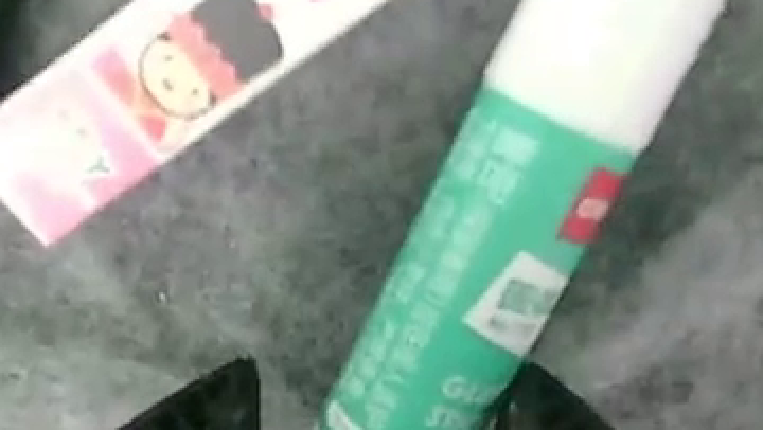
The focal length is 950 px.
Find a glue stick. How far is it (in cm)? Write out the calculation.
Location: (509, 225)
Edge pixels: (423, 203), (569, 276)
Apparent size = √((569 - 423)² + (276 - 203)²) = 163 px
Physical size ≈ 1.9 cm
Distance = focal length · physical size / apparent size = 950 · 1.9 / 163 = 11.1 cm
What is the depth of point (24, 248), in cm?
12.4
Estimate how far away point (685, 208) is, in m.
0.124
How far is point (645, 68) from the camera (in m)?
0.099
